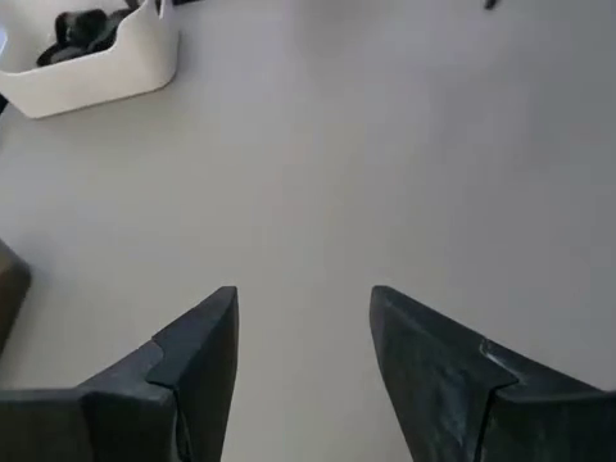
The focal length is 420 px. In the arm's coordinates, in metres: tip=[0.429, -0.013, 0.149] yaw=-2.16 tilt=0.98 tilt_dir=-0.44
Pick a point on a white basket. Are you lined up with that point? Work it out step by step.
White basket: pixel (128, 69)
Where the gripper would land if lowered straight down: (341, 421)
Error right in the image ~ -0.167 m
Error up in the image ~ 0.309 m
Image right, in the arm's axes = (cos(yaw), sin(yaw)) = (cos(-2.16), sin(-2.16)) = (-0.556, -0.831)
Image up, in the arm's axes = (-sin(yaw), cos(yaw)) = (0.831, -0.556)
Move = error right * image right + error up * image up = -0.167 * (-0.556, -0.831) + 0.309 * (0.831, -0.556) = (0.350, -0.033) m
Target = tip + move = (0.429, -0.013) + (0.350, -0.033) = (0.779, -0.046) m
Distance to move = sqrt(0.350**2 + (-0.033)**2) = 0.352 m
Lined up (within 0.02 m)? 0.352 >= 0.02, so no
